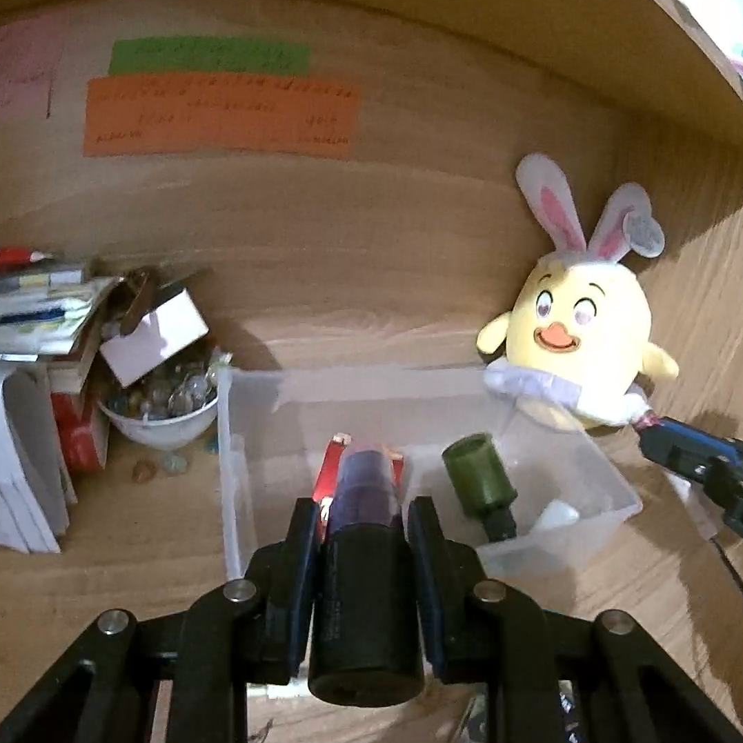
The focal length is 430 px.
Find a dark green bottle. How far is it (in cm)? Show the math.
Position in the image: (475, 474)
Edges: (458, 501), (508, 478)
Apparent size = sqrt((508 - 458)^2 + (501 - 478)^2) = 55 px
Physical size: about 3.7 cm
Distance = focal length * physical size / apparent size = 430 * 3.7 / 55 = 28.9 cm
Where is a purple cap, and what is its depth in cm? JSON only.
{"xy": [363, 492], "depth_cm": 11.7}
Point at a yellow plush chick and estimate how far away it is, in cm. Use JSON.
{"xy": [579, 344], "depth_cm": 34.5}
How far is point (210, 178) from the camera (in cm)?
26.8
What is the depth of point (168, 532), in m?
0.248
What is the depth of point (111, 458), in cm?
28.3
